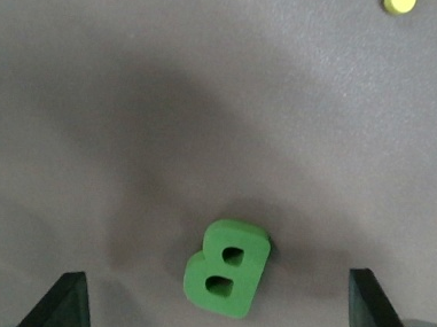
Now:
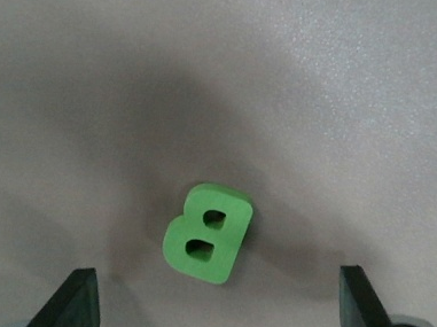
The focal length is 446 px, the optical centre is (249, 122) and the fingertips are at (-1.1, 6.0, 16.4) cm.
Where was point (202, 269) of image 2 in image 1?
[222, 304]
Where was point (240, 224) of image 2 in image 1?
[258, 260]
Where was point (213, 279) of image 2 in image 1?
[234, 314]
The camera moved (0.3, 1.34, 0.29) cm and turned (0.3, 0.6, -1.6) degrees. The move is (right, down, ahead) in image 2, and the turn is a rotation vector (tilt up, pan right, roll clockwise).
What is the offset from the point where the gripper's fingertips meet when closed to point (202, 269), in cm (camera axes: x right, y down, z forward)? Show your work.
Match in image 1: (222, 304)
Lens distortion: small
Without the rotation = (222, 304) rotated by (-0.3, -0.6, 1.6) degrees = (212, 306)
Parallax in y = 306 - 269 = 37 px
Pixels from centre = 306 - 122 = 184 px
Depth = (focal length · move down - pixels from centre · move ahead) / parallax = (446 · 1.34 - 184 · 0.29) / 37 = (597.64 - 53.36) / 37 = 544.28 / 37 = 14.7 cm
Right of the camera = (x - centre x) · depth / focal length = (202 - 249) · 14.7 / 446 = -1.5 cm
Down from the camera = (y - centre y) · depth / focal length = (269 - 122) · 14.7 / 446 = 4.8 cm
Offset = (right, down, depth) - fingertips = (-1.5, 4.8, 14.7) - (-1.1, 6.0, 16.4) = (-0.4, -1.2, -1.7) cm
Between the fingers? maybe
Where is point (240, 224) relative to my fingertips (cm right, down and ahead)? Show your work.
Match in image 1: (258, 260)
Lens distortion: small
Without the rotation = (258, 260) rotated by (-0.3, -0.6, 1.6) degrees = (249, 263)
Parallax in y = 263 - 224 = 39 px
Pixels from centre = 263 - 122 = 141 px
Depth = (focal length · move down - pixels from centre · move ahead) / parallax = (446 · 1.34 - 141 · 0.29) / 39 = (597.64 - 40.89) / 39 = 556.75 / 39 = 14.3 cm
Right of the camera = (x - centre x) · depth / focal length = (240 - 249) · 14.3 / 446 = -0.3 cm
Down from the camera = (y - centre y) · depth / focal length = (224 - 122) · 14.3 / 446 = 3.3 cm
Offset = (right, down, depth) - fingertips = (-0.3, 3.3, 14.3) - (-1.1, 6.0, 16.4) = (0.8, -2.7, -2.1) cm
Between the fingers? no
